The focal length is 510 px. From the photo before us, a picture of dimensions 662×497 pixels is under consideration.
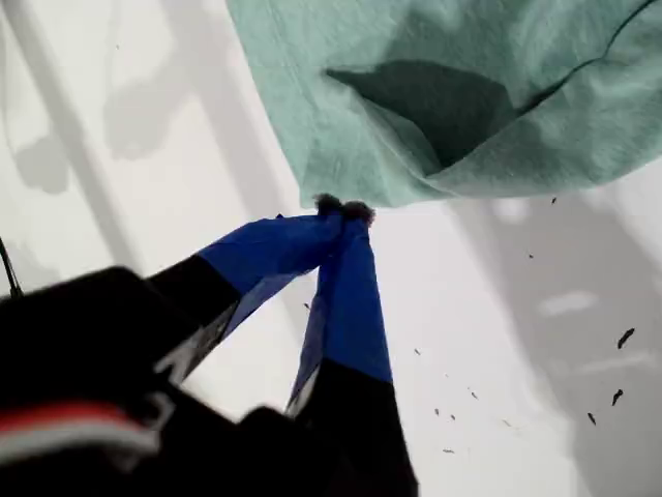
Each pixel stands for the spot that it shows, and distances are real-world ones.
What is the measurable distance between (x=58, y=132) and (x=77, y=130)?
0.080 feet

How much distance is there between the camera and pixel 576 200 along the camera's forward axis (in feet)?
0.687

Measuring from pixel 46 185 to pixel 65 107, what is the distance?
84 millimetres

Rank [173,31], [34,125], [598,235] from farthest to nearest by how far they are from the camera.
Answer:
[34,125], [173,31], [598,235]

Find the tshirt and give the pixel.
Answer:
(454, 94)

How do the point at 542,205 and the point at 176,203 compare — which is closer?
the point at 542,205

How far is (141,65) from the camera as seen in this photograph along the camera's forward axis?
31.6cm

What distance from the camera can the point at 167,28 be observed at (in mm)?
294

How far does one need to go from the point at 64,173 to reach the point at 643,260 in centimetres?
39.4

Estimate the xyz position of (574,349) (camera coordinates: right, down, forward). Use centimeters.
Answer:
(11.2, 4.6, 23.2)

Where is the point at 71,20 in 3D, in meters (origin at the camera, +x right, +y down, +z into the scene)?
(-0.167, -0.150, 0.335)

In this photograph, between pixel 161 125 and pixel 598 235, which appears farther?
pixel 161 125

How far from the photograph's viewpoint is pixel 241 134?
293mm

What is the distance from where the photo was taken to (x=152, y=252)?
38.0cm

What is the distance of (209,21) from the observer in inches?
10.92

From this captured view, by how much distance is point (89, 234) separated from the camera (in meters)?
0.415

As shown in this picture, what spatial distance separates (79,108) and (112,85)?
0.045 metres

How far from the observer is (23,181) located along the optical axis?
17.35 inches
